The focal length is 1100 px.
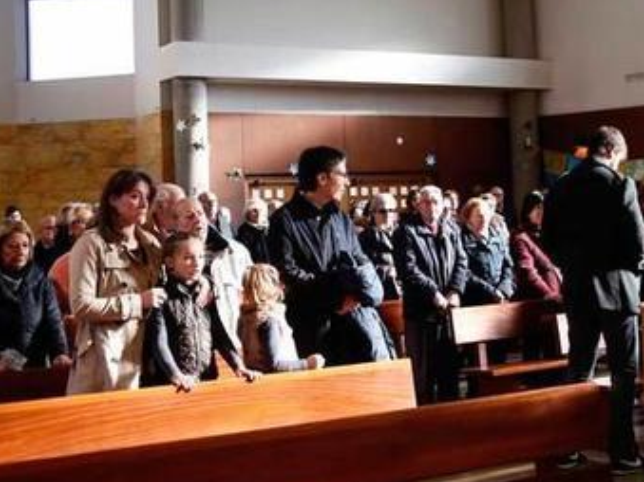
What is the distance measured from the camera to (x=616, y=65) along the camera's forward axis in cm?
1407

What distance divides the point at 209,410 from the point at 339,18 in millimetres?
10436

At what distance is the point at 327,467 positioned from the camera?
125 inches

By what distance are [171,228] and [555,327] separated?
2466mm

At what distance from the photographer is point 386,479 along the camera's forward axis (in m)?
3.27

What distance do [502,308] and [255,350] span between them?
1763mm

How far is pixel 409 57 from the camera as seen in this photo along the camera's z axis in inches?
540

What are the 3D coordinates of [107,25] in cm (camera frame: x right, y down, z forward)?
(-292, -295, 1498)

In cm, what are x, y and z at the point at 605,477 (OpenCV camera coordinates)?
(94, 78, 365)

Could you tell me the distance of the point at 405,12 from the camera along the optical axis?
14365mm

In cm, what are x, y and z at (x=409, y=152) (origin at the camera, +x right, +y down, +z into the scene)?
(115, -117, 1442)

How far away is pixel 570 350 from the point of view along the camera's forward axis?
5566mm

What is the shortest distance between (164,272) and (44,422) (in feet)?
2.51

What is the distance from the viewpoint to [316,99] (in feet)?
45.5

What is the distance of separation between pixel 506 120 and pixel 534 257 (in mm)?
8122

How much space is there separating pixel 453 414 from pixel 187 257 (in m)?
1.32

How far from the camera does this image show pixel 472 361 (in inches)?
303

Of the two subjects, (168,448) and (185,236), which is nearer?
(168,448)

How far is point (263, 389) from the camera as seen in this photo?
4.15m

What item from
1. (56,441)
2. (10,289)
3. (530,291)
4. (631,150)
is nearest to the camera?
(56,441)

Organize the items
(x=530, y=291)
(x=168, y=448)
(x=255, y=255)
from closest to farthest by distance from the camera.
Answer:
(x=168, y=448)
(x=530, y=291)
(x=255, y=255)

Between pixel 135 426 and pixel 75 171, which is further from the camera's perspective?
pixel 75 171

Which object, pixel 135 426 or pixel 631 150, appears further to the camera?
pixel 631 150
